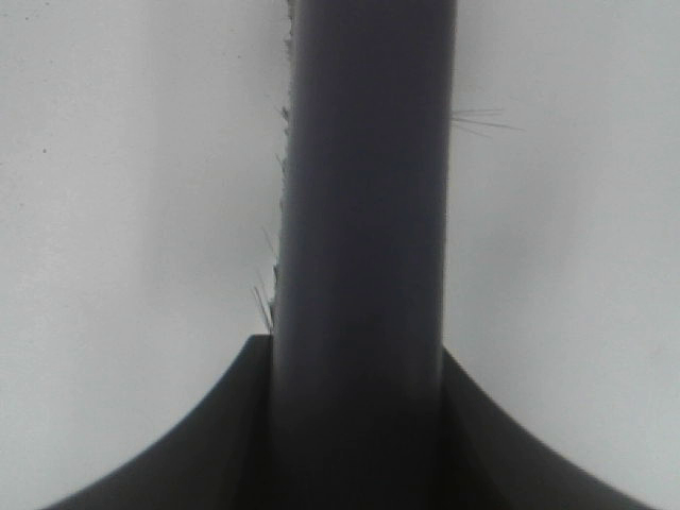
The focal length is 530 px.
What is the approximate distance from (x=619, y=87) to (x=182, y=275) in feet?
0.656

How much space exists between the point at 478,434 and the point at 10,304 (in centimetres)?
17.6

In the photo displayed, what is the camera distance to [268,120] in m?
0.200

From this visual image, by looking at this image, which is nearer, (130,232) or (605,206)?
(130,232)

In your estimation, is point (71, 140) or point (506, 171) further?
point (506, 171)

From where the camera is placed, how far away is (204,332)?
207 mm

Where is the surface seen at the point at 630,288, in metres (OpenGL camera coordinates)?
(0.135, -0.024, -0.250)

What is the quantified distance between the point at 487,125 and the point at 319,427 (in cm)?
16.6

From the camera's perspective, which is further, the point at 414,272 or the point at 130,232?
the point at 130,232

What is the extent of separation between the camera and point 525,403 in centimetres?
24.7

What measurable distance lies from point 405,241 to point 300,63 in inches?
1.57

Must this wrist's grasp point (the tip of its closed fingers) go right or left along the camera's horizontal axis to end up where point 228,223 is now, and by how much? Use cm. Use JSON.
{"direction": "left", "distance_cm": 4.3}

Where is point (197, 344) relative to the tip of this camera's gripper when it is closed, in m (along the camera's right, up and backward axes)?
(-0.056, -0.011, -0.087)

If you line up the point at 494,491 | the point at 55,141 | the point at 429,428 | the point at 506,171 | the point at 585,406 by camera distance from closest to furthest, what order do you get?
the point at 494,491
the point at 429,428
the point at 55,141
the point at 506,171
the point at 585,406

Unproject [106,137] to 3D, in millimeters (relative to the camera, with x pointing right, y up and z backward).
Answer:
(-82, 35, -189)

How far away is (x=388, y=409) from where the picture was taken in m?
0.090

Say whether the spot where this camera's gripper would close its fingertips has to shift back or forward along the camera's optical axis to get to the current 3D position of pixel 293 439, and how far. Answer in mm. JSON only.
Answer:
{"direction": "back", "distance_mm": 31}

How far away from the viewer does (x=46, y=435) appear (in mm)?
199

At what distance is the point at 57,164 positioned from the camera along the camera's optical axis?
0.187 meters

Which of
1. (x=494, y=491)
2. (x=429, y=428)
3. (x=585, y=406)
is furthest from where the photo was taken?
(x=585, y=406)

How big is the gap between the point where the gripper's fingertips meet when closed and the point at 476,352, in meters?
0.133

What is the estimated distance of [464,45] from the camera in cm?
21.4

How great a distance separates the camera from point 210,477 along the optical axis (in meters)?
0.068

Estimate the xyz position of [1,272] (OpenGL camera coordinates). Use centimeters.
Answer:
(-11.8, -1.3, -18.8)

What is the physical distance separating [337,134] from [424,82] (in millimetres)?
19

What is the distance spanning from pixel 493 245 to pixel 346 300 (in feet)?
0.506

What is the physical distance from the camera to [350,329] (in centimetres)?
9.0
